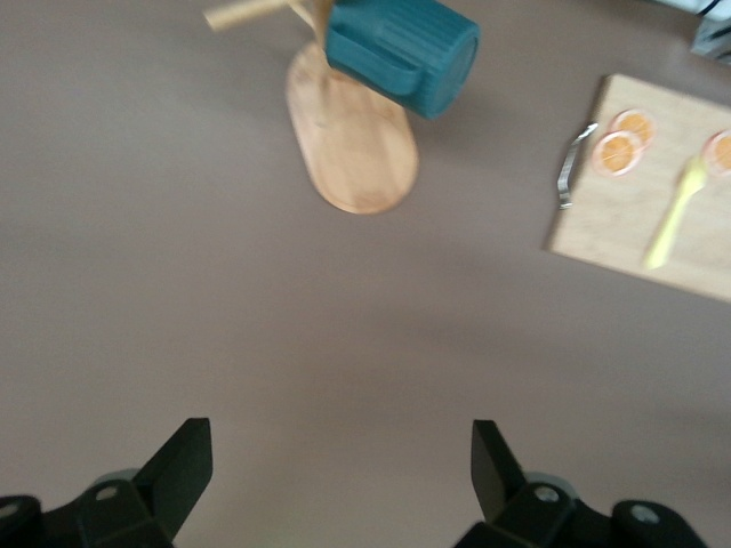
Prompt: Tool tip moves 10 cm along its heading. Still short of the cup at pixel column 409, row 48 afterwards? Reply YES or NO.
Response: YES

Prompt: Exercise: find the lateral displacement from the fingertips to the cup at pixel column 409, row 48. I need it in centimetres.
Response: 3.8 cm to the right

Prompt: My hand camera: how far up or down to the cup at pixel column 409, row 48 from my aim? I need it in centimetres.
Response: 21.1 cm up

